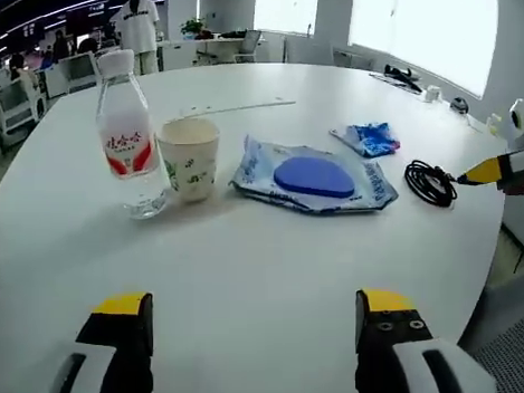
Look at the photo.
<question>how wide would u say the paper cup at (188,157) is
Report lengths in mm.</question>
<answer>approx. 55 mm</answer>
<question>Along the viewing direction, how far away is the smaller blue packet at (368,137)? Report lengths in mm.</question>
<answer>approx. 424 mm</answer>
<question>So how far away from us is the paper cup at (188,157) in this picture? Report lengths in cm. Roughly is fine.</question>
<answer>approx. 23 cm</answer>
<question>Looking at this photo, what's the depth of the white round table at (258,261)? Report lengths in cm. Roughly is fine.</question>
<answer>approx. 22 cm</answer>
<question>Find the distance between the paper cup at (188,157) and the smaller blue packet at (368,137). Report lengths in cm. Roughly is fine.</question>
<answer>approx. 36 cm</answer>
